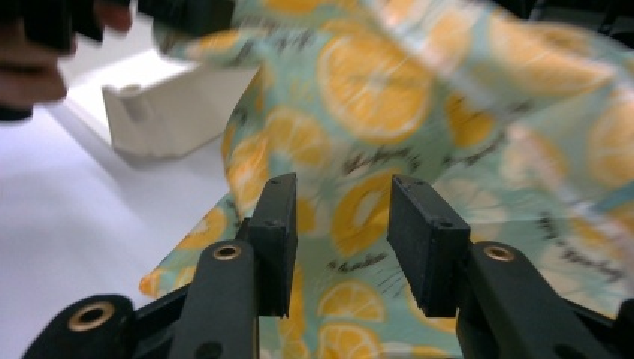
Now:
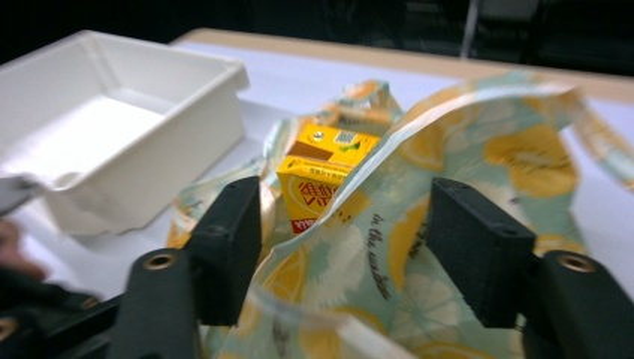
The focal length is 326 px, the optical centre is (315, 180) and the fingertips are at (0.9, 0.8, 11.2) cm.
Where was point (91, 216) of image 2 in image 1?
[141, 131]
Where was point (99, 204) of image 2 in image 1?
[150, 121]
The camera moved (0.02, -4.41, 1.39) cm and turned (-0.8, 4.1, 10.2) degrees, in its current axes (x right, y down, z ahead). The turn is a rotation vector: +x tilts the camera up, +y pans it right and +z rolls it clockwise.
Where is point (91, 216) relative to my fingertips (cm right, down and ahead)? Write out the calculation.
Same point in image 1: (141, 131)
Lens distortion: small
Without the rotation = (141, 131) rotated by (0.8, -4.1, -10.2) degrees = (103, 159)
Parallax in y = 159 - 216 = -57 px
Pixels from centre = 159 - 180 = -21 px
Depth = (focal length · move down - pixels from centre · move ahead) / parallax = (326 · (-4.41) - (-21) · 1.39) / (-57) = (-1437.66 - (-29.19)) / (-57) = -1408.47 / (-57) = 24.7 cm
Right of the camera ≈ -17.2 cm
Down from the camera ≈ 2.7 cm
Offset = (right, down, depth) - fingertips = (-17.2, 2.7, 24.7) - (0.9, 0.8, 11.2) = (-18.1, 1.9, 13.5) cm
Between the fingers? no
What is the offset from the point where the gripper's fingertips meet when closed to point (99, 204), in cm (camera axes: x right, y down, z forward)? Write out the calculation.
Same point in image 1: (150, 121)
Lens distortion: small
Without the rotation = (150, 121) rotated by (0.8, -4.1, -10.2) degrees = (111, 147)
Parallax in y = 147 - 204 = -57 px
Pixels from centre = 147 - 180 = -33 px
Depth = (focal length · move down - pixels from centre · move ahead) / parallax = (326 · (-4.41) - (-33) · 1.39) / (-57) = (-1437.66 - (-45.87)) / (-57) = -1391.79 / (-57) = 24.4 cm
Right of the camera ≈ -16.4 cm
Down from the camera ≈ 1.8 cm
Offset = (right, down, depth) - fingertips = (-16.4, 1.8, 24.4) - (0.9, 0.8, 11.2) = (-17.3, 1.0, 13.2) cm
Between the fingers? no
